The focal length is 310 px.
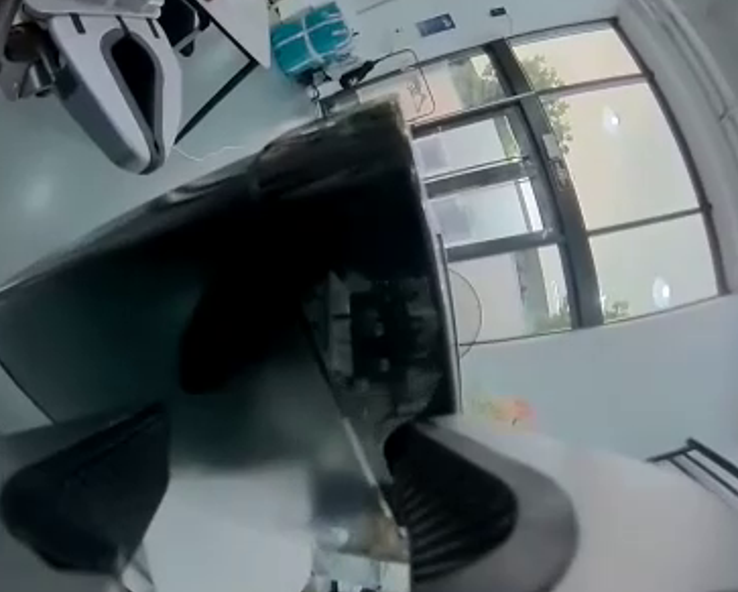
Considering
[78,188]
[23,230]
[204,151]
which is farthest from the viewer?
[204,151]

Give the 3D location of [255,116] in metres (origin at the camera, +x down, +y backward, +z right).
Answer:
(-1.537, -2.215, -0.911)

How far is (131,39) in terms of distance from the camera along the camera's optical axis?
0.118 metres

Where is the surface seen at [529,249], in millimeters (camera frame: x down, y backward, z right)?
(-449, -3174, 1692)

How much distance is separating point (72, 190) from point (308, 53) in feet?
10.311

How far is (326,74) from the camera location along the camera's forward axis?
3.290 meters

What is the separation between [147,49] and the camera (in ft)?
0.427

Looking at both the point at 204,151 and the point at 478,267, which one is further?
the point at 478,267

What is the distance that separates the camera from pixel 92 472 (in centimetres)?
6.3

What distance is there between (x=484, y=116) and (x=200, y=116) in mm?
3245

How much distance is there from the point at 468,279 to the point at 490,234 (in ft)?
1.739

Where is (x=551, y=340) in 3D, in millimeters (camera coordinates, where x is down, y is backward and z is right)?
(447, -2929, 1771)

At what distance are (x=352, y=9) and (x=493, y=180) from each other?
3.037m

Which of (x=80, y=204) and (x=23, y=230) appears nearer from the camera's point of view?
(x=23, y=230)

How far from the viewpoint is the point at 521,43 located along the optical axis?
3.130 metres

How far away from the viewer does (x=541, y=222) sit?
3128 mm

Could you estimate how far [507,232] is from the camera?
3.239 meters

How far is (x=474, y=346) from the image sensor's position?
10.288 feet

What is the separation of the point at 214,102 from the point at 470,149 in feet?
9.783

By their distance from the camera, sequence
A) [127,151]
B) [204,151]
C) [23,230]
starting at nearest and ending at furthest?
[127,151] < [23,230] < [204,151]

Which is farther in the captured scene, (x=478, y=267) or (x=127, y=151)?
(x=478, y=267)

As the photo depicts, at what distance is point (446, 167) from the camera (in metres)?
3.406

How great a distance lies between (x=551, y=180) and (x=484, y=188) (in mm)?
720
